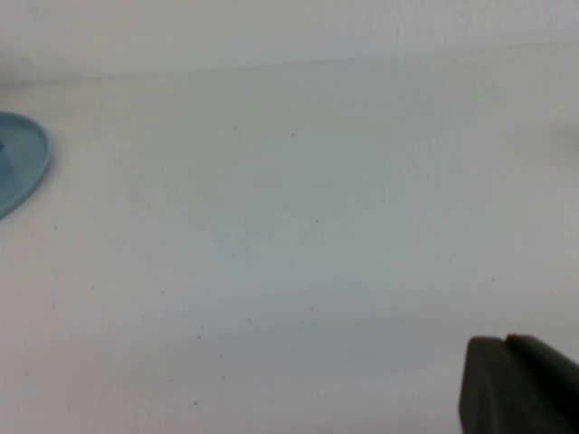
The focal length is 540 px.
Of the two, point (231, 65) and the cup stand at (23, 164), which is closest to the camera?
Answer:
cup stand at (23, 164)
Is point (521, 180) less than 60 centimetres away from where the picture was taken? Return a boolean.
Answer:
True
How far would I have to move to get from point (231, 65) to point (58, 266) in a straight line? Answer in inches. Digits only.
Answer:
10.3
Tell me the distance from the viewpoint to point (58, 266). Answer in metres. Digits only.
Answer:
0.360
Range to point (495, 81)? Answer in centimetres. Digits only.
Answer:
48.1
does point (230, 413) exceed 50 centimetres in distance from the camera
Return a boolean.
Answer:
False
